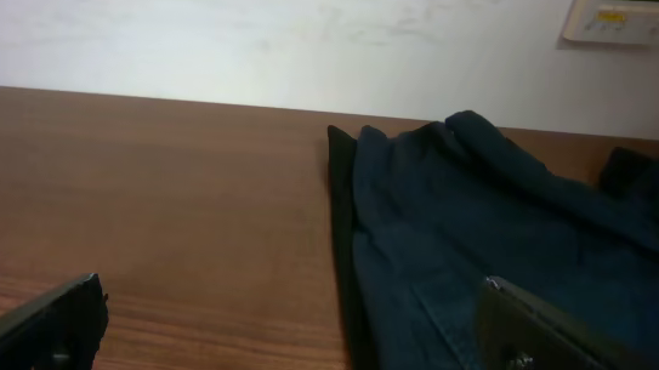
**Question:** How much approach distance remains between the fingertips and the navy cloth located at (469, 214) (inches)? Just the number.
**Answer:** 10.2

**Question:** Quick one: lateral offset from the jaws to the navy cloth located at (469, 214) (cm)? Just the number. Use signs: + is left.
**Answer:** -17.7

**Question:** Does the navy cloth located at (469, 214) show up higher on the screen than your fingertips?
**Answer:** yes

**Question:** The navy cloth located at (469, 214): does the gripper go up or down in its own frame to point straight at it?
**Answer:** down

